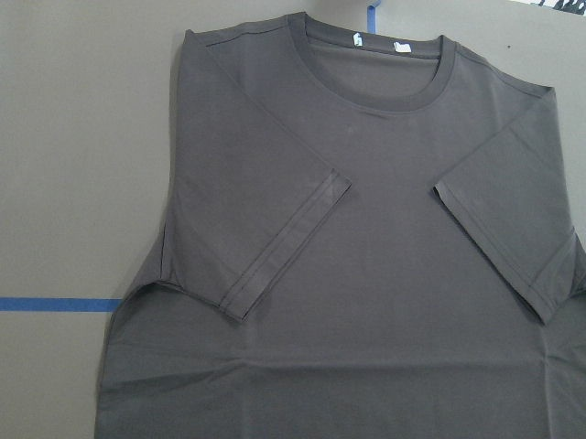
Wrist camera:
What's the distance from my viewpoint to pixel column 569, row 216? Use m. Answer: around 0.470 meters
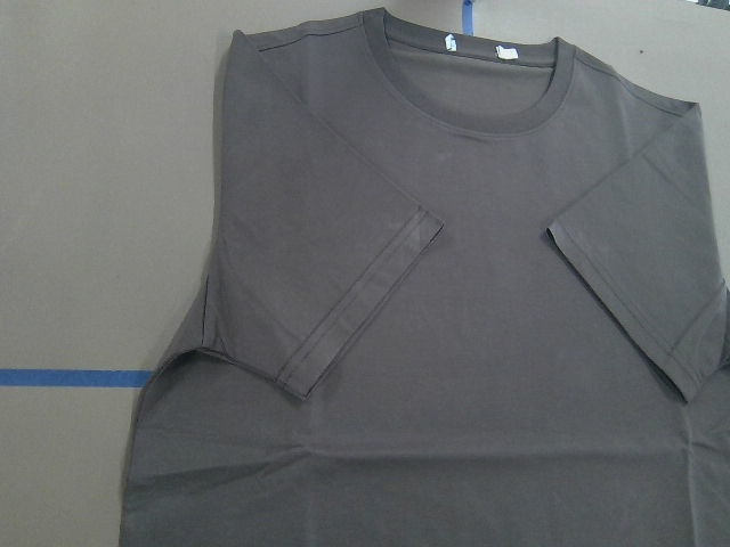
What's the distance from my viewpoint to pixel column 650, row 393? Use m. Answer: around 0.407 meters
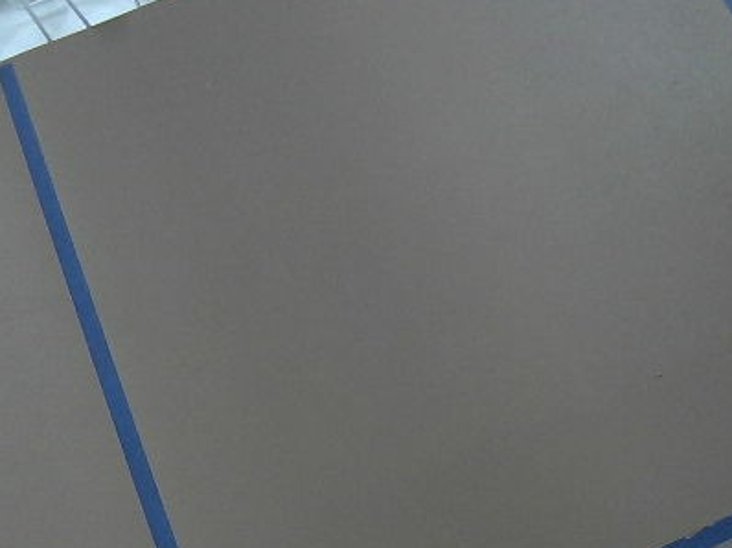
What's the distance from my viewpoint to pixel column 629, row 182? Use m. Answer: around 0.466 meters
